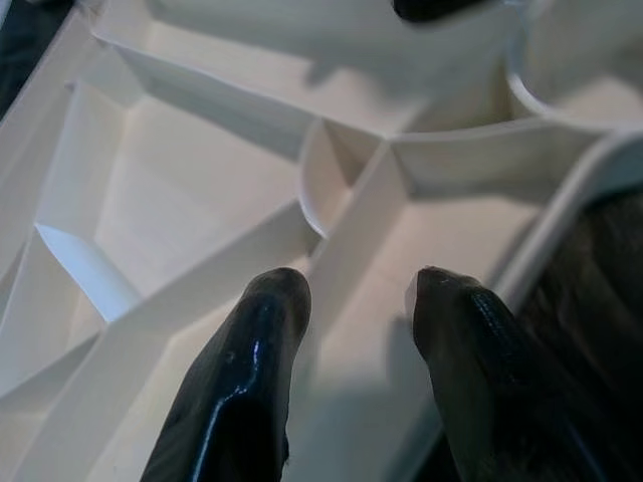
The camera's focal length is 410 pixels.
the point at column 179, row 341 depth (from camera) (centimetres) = 16.6
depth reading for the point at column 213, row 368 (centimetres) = 6.3
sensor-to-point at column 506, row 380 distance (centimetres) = 6.0
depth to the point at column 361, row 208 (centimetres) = 13.0
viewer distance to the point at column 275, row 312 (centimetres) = 7.4
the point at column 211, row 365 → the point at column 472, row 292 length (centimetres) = 4.8
